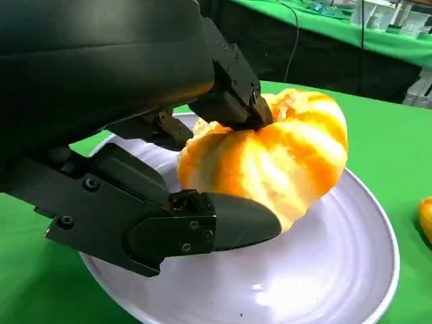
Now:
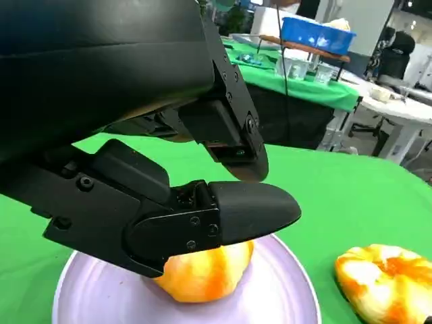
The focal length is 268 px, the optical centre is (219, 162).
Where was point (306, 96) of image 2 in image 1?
[387, 51]
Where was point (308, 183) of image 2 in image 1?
[384, 131]
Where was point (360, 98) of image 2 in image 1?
out of view
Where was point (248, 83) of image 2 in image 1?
[315, 34]
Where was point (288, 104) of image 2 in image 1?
[362, 61]
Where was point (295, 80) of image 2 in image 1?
[374, 31]
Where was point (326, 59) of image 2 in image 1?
[419, 5]
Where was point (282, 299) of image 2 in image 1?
[345, 231]
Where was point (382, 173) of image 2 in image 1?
out of view
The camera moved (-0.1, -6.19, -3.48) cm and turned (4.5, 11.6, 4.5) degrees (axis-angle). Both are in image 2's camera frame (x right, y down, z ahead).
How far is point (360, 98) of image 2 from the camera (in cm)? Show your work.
Same point in image 1: out of view, so can't triangulate
Depth by eye ≈ 87.4 cm
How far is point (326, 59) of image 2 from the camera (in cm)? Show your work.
Same point in image 1: (419, 5)
Lens distortion: small
With the camera's turn undone = (419, 5) rotated by (-4.5, -11.6, -4.5) degrees = (329, 36)
Disparity in y = 36 - 59 = -23 px
Pixels from centre = 36 - 162 = -126 px
Depth = (focal length · move down - pixels from centre · move ahead) / disparity = (268 · (-6.19) - (-126) · (-3.48)) / (-23) = (-1658.92 - 438.48) / (-23) = -2097.4 / (-23) = 91.2 cm
